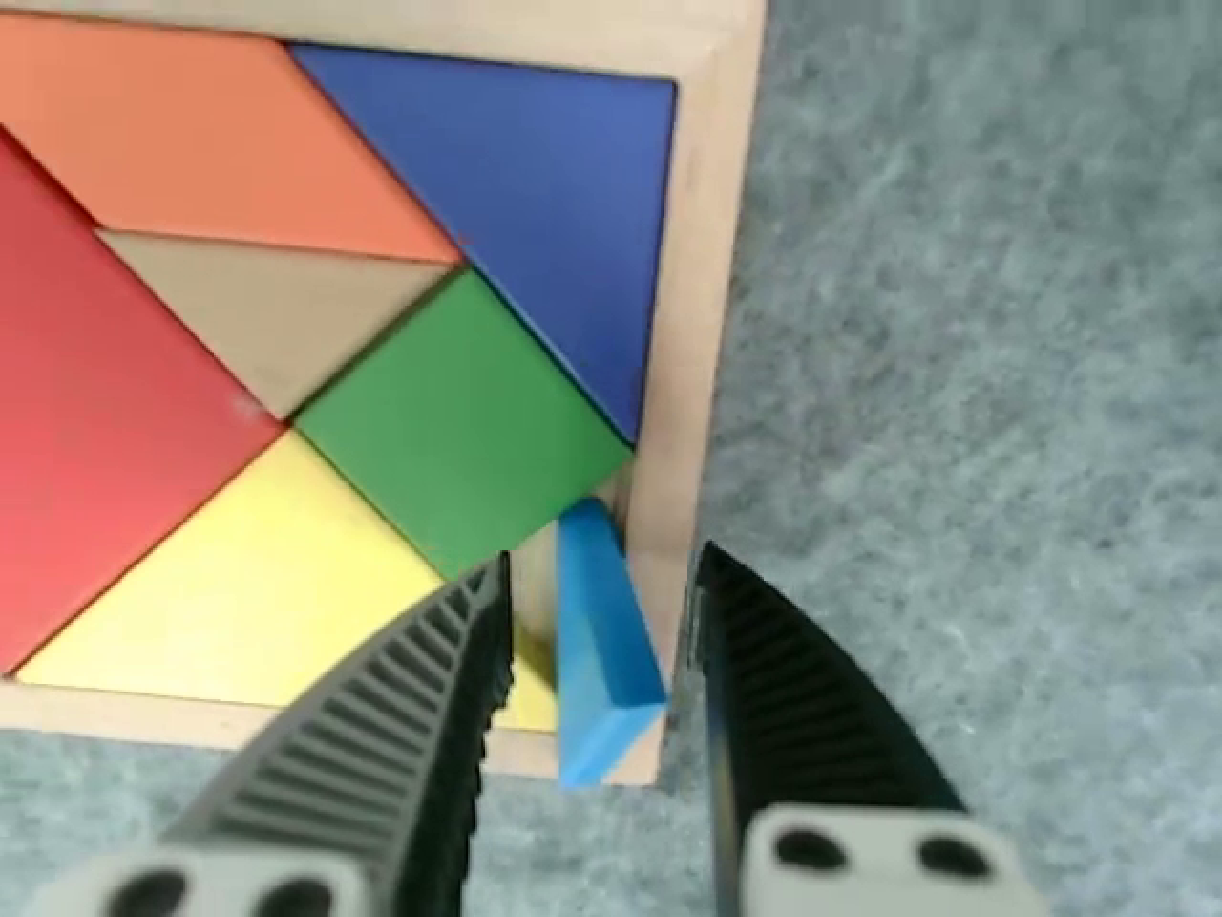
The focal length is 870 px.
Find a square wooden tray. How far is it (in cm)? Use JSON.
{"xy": [697, 289], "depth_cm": 11.2}
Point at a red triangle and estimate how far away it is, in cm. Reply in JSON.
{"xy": [98, 421], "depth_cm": 12.4}
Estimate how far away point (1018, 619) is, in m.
0.136
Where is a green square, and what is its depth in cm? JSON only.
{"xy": [459, 421], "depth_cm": 11.9}
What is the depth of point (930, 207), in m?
0.106
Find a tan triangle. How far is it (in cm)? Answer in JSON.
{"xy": [268, 304], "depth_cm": 11.4}
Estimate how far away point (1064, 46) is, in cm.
9.7
